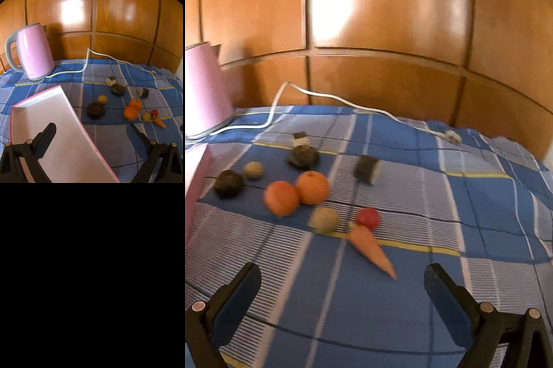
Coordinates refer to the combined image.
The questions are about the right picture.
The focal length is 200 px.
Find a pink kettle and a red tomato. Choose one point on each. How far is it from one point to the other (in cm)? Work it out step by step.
Pink kettle: at (197, 88), depth: about 30.9 cm
Red tomato: at (367, 218), depth: about 20.1 cm
Gap across the image: about 45.3 cm
Depth gap = 30.9 - 20.1 = 10.8 cm
Straight-line distance = sqrt(gap across the image^2 + depth gap^2) = sqrt(45.3^2 + 10.8^2) = 46.6 cm
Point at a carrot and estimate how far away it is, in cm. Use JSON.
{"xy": [373, 249], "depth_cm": 18.1}
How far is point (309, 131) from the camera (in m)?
0.37
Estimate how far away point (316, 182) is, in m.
0.22
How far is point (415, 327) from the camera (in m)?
0.14
